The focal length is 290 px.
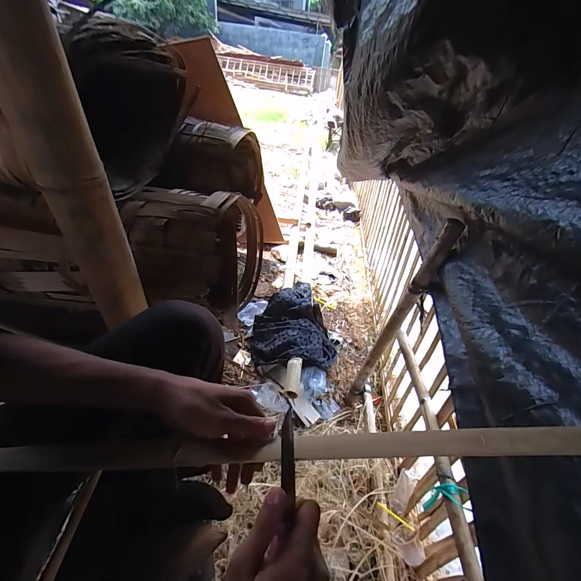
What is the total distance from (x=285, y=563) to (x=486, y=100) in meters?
0.814

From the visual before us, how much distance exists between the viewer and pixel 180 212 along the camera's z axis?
639 mm

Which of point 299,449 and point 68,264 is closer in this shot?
point 299,449

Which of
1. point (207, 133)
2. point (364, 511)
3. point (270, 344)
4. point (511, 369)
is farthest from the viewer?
point (270, 344)

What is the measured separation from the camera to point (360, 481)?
39.83 inches

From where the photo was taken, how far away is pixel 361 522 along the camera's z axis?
944mm

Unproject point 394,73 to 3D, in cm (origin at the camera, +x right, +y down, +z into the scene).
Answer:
(24.3, -50.9, 65.1)

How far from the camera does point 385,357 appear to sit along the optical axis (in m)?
1.463

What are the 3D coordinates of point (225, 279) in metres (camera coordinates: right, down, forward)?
(-0.200, -0.036, 0.889)

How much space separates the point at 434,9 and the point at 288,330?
44.89 inches

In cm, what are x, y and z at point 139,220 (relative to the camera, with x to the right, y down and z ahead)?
(-32.8, -15.3, 63.0)

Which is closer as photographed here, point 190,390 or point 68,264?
point 190,390

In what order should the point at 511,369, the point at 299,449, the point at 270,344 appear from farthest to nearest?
1. the point at 270,344
2. the point at 511,369
3. the point at 299,449

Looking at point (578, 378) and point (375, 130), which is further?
point (375, 130)

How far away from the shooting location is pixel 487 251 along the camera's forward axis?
69.7cm

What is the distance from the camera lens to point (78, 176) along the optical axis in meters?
0.398

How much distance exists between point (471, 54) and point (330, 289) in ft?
4.877

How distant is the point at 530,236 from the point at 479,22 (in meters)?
0.355

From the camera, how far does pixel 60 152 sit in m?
0.377

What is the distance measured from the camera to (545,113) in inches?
18.78

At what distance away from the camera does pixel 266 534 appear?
0.229 metres

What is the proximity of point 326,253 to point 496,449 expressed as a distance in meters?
2.007

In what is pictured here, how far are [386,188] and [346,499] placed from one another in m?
1.725
